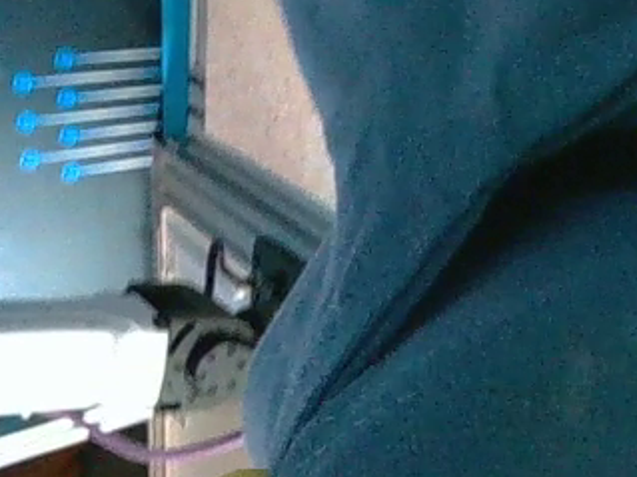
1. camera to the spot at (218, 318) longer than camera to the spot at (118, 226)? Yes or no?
No
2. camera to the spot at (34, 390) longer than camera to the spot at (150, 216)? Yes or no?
No
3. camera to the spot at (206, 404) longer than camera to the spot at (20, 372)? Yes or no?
Yes
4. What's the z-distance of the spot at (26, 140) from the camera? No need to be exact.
Depth: 71 centimeters.
